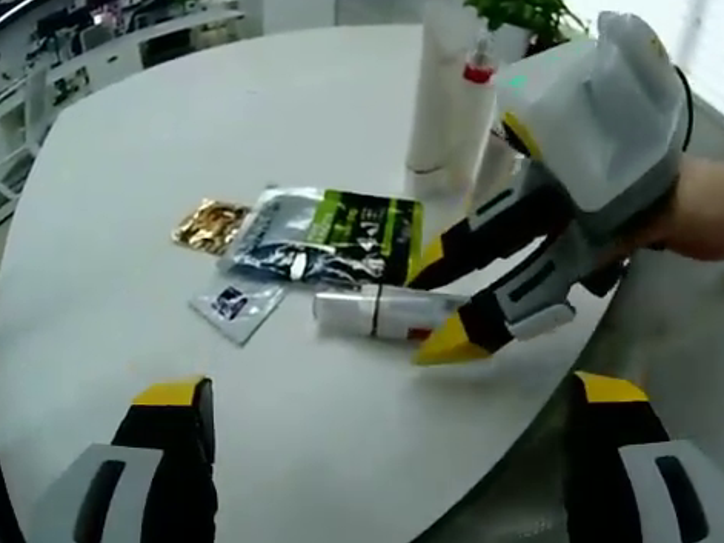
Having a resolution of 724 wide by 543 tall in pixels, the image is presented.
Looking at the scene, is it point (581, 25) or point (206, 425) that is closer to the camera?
point (206, 425)

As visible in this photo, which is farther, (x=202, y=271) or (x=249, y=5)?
(x=249, y=5)

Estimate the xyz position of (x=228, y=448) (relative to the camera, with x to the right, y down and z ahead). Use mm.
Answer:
(-82, 109, 165)

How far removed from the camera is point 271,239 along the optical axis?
0.27 m

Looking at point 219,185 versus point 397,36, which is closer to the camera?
point 219,185

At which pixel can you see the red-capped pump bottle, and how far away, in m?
(477,94), 0.247 m

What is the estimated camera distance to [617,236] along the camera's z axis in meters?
0.11

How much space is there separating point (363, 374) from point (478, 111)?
0.25 m

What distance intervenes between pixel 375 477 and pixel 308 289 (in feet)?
0.46

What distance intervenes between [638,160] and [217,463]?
253 mm

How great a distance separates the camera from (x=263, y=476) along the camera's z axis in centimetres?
15.7

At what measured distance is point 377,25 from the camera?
103.2 centimetres

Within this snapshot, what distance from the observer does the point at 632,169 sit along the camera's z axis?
0.08 m

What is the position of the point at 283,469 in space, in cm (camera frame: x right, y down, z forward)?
(-4.7, 11.6, 16.0)

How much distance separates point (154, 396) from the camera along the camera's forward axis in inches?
3.25

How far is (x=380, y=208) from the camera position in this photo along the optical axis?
0.30 m

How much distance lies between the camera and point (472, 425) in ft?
0.59

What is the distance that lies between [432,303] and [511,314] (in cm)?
6.7
